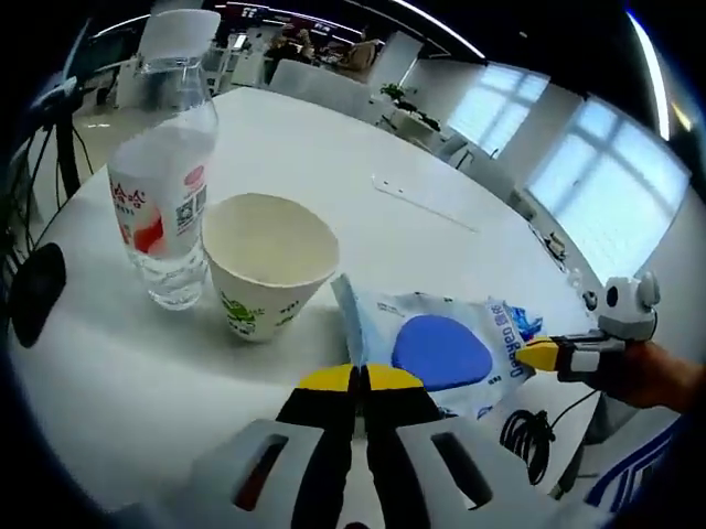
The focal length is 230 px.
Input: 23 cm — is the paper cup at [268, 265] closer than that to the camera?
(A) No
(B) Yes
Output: B
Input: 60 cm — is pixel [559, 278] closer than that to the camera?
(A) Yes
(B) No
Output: B
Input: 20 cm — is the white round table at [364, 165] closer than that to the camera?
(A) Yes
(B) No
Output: B
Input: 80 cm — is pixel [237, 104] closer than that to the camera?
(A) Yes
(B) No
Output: A
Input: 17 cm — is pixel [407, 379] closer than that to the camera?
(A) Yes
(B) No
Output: A
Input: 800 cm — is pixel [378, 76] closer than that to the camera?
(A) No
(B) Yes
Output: B
